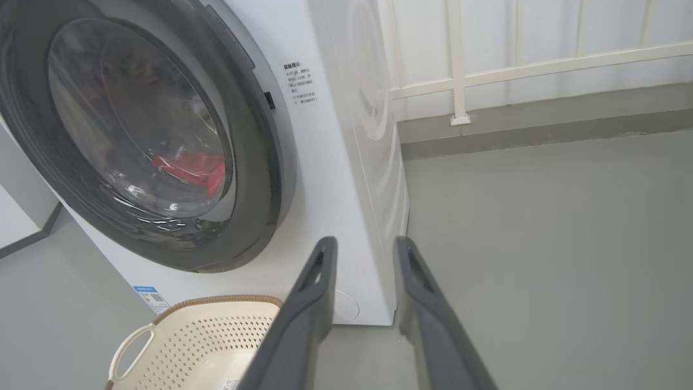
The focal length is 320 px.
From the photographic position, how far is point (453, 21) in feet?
3.003

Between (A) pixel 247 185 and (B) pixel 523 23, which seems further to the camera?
(B) pixel 523 23

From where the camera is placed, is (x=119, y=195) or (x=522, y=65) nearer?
(x=119, y=195)

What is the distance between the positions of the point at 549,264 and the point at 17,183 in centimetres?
194.6

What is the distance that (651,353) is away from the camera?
41.9 cm

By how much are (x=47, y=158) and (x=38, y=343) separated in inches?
24.79

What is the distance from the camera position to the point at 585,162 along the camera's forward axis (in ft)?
2.797

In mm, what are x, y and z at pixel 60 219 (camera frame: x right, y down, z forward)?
(-1380, 117, 1502)

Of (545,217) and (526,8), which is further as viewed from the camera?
(526,8)

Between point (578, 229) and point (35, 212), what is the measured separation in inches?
78.44

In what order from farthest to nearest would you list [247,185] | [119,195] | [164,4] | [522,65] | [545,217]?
[522,65], [545,217], [119,195], [247,185], [164,4]

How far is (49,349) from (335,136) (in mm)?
930

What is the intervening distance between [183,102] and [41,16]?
17.5cm

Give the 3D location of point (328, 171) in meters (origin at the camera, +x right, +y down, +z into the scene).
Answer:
(-0.024, -0.030, 0.404)

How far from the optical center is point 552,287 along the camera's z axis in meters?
0.554

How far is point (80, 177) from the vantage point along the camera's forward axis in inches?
19.37

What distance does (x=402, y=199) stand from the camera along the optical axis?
0.716 metres

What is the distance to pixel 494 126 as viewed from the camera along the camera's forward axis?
3.362 ft

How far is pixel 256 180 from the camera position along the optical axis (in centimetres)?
38.5

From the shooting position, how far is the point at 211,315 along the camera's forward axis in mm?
599

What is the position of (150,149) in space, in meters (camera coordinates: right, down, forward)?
(-0.335, -0.077, 0.539)

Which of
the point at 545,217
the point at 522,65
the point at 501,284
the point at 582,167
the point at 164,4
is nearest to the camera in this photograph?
the point at 164,4

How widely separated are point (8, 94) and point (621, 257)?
1033 millimetres
